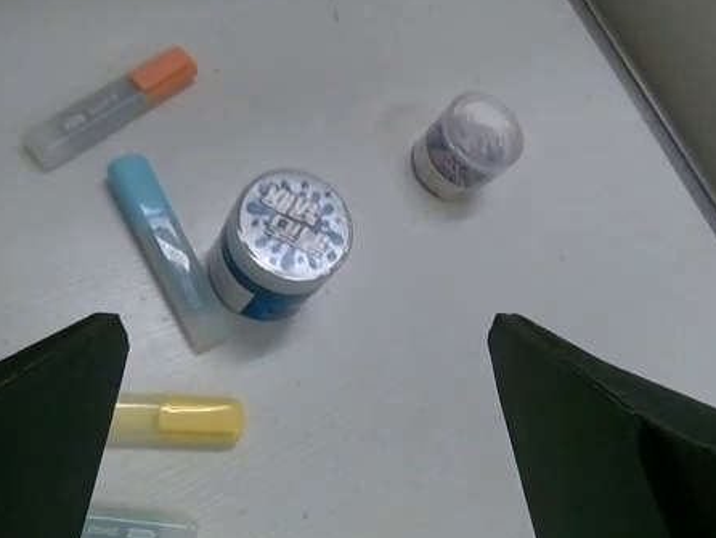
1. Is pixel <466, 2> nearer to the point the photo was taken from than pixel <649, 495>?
nope
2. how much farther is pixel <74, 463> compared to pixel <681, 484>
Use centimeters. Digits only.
4.8
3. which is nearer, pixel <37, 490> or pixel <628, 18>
pixel <37, 490>
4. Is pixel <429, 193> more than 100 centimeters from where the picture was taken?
nope
